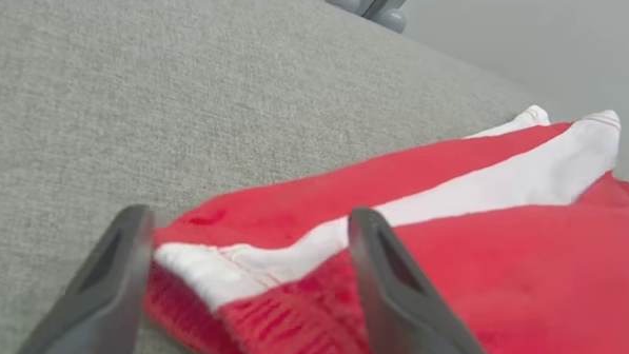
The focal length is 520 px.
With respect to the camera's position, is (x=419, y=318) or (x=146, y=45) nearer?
(x=419, y=318)

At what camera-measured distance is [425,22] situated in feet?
2.130

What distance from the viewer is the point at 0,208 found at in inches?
4.92

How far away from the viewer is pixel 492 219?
20.7cm

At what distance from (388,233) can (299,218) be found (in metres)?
0.070

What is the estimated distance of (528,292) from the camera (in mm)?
184

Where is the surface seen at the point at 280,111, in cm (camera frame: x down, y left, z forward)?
(-2.6, 1.4, 20.6)

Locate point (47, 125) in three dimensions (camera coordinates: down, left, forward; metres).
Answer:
(-0.015, 0.079, 0.146)

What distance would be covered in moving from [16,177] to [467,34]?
62.7 cm

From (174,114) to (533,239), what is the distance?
0.143m

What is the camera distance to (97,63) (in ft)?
0.563

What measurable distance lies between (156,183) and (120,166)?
12 millimetres

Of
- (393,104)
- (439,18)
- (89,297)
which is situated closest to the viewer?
(89,297)

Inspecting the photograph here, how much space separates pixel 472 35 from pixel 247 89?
0.539m

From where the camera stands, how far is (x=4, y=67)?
0.494ft

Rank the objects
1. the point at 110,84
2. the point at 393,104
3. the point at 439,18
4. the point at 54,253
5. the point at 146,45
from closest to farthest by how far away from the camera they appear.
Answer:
1. the point at 54,253
2. the point at 110,84
3. the point at 146,45
4. the point at 393,104
5. the point at 439,18

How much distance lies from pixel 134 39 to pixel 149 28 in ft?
0.037

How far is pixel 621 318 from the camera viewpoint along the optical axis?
0.634 feet

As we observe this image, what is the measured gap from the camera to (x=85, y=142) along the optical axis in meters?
0.150

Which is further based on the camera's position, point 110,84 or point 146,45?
point 146,45

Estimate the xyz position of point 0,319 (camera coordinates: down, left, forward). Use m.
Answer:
(0.033, 0.072, 0.111)

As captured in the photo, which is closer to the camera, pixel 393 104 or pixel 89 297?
pixel 89 297

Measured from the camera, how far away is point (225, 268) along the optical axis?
0.427ft
